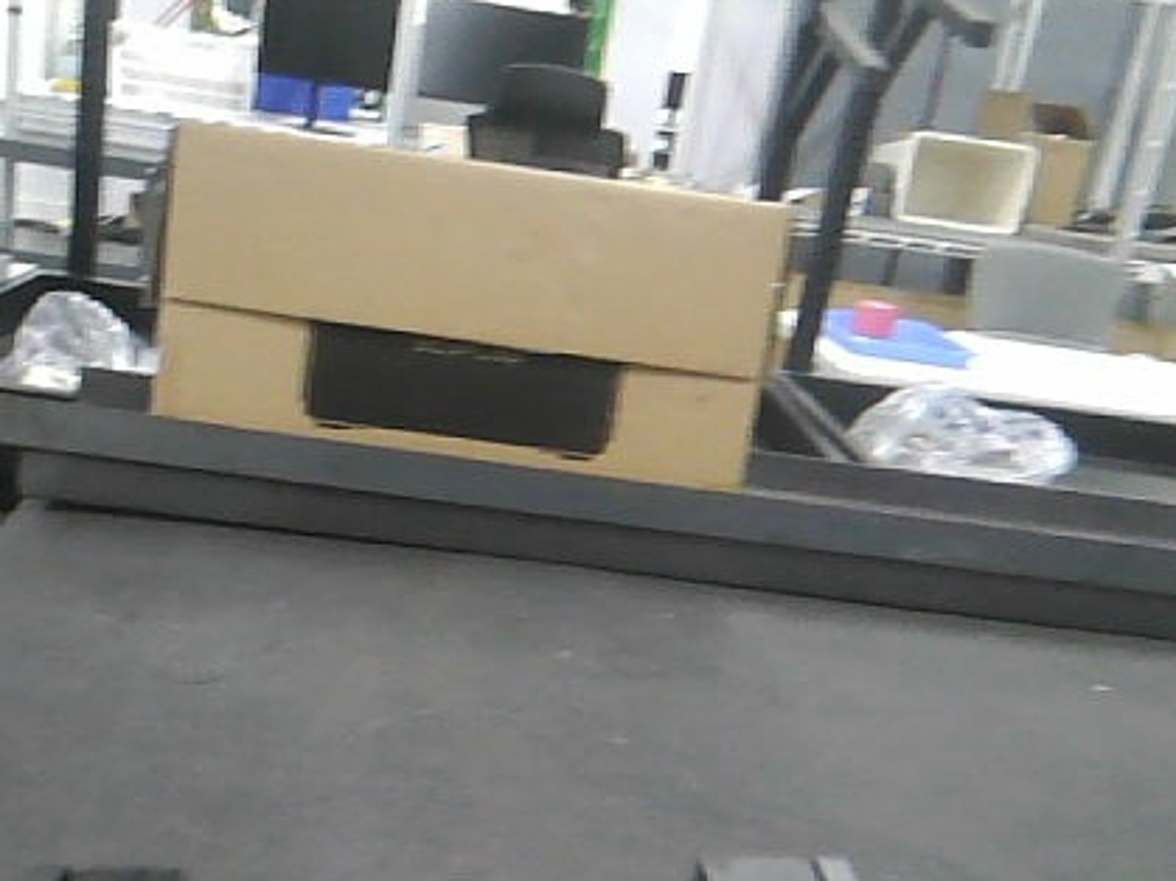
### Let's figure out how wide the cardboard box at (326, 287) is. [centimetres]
20.9 centimeters

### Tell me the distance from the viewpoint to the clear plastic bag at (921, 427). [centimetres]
174.4 centimeters

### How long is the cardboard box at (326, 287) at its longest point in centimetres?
44.4 centimeters

